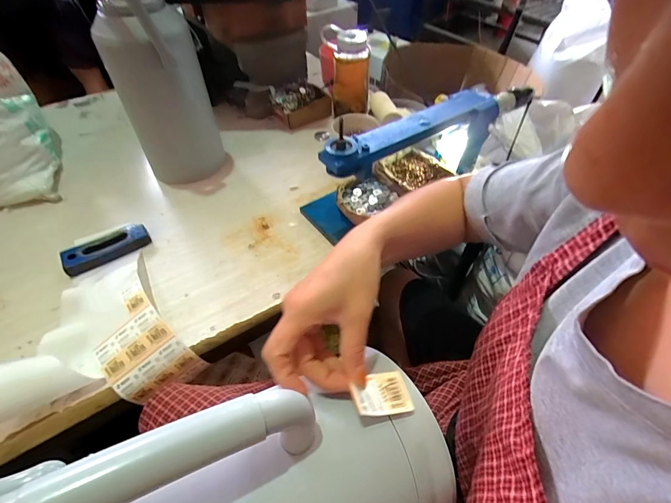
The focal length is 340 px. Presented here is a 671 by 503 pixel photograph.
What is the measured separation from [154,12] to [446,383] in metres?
0.709

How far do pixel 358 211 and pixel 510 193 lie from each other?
33.1 centimetres

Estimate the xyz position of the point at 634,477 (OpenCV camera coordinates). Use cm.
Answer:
(13.4, 10.2, 15.5)

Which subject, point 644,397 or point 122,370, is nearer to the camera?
point 644,397

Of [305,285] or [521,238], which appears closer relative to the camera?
[305,285]

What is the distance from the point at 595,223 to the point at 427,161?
1.602 ft

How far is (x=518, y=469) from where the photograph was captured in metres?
0.208

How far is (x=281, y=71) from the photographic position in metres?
0.941

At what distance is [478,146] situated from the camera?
69.2 cm

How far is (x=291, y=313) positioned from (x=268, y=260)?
14.17 inches

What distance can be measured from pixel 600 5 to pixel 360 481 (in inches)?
101.59

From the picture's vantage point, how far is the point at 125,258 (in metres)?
0.579

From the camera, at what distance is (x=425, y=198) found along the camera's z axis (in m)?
0.396

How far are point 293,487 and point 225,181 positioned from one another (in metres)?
0.660

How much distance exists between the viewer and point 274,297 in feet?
1.812

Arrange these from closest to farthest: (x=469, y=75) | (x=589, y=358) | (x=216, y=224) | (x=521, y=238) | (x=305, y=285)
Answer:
(x=589, y=358) < (x=305, y=285) < (x=521, y=238) < (x=216, y=224) < (x=469, y=75)

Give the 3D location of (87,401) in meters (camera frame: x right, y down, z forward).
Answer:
(-0.330, 0.199, 0.444)

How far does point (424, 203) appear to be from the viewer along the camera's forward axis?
39.0 cm

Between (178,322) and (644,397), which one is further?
(178,322)

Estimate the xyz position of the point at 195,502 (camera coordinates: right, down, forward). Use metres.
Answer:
(-0.088, 0.157, 0.209)

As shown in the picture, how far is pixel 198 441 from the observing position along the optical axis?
0.181 meters

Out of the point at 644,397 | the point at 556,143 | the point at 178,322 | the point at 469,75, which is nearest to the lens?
the point at 644,397

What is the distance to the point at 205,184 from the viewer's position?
0.742m
